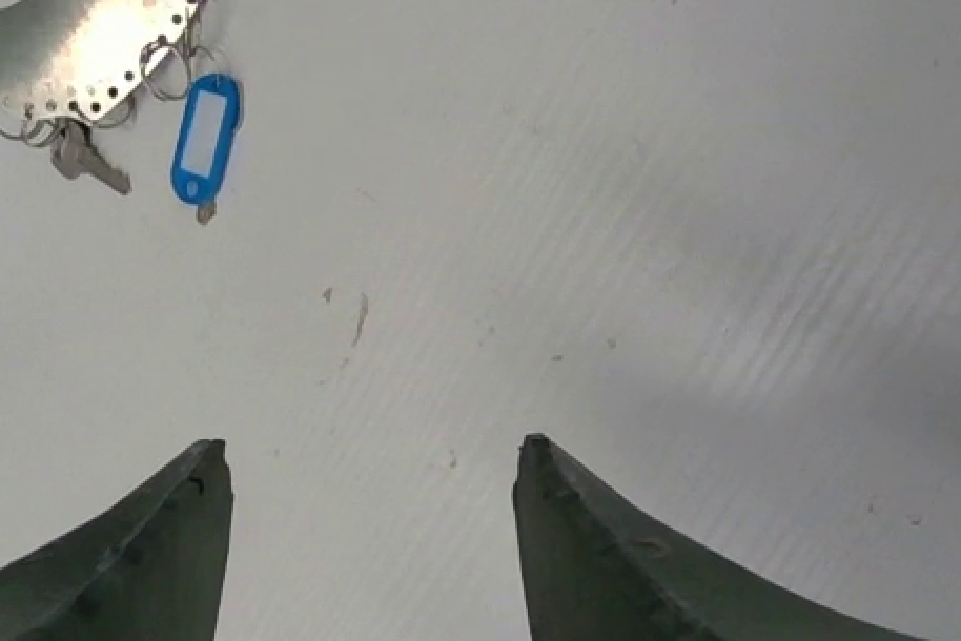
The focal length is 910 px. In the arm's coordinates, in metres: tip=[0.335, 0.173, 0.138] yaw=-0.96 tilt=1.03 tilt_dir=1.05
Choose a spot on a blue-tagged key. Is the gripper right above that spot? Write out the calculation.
Blue-tagged key: at (213, 99)
Going straight down, the gripper lands at: (636, 416)
Gap right in the picture ≈ -0.158 m
Gap up in the picture ≈ 0.113 m
Picture right, in the arm's axes = (cos(yaw), sin(yaw)) = (cos(-0.96), sin(-0.96)) = (0.574, -0.819)
Picture up, in the arm's axes = (-sin(yaw), cos(yaw)) = (0.819, 0.574)
Move = gap right × picture right + gap up × picture up = -0.158 × (0.574, -0.819) + 0.113 × (0.819, 0.574) = (0.002, 0.194) m
Target = tip + move = (0.335, 0.173) + (0.002, 0.194) = (0.337, 0.367) m
Length of the move = √(0.002² + 0.194²) = 0.194 m
Lined up (within 0.02 m)? 0.194 ≥ 0.02, so no
